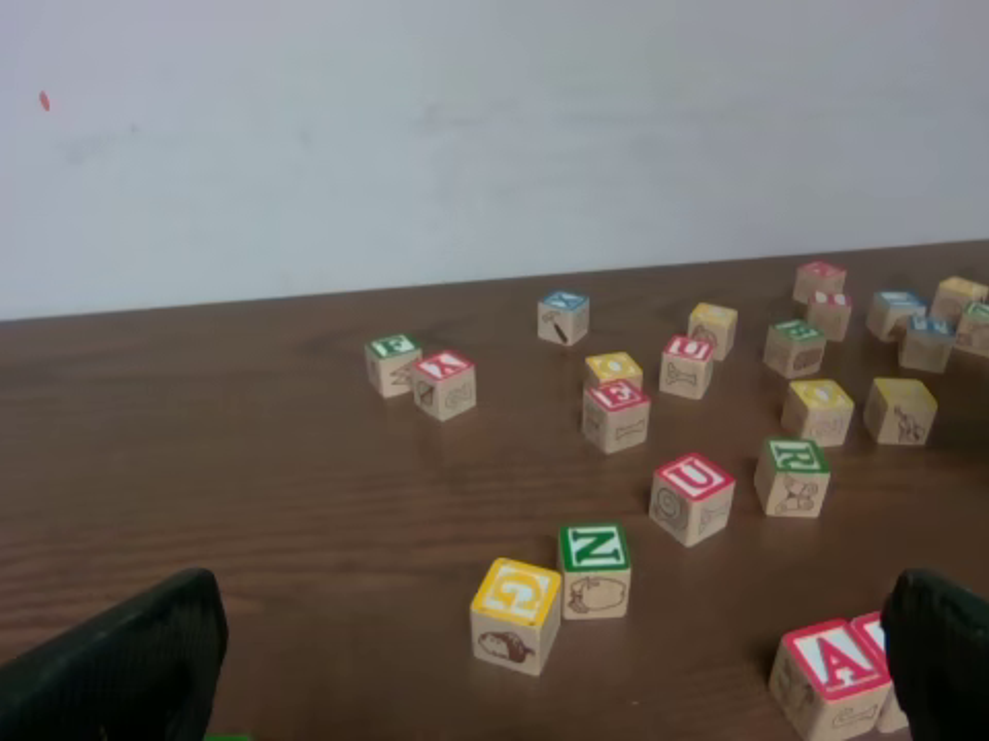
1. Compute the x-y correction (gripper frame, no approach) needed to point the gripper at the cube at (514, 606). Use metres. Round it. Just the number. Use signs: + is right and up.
-0.01, -0.13
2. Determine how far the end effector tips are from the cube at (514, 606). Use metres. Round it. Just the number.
0.18
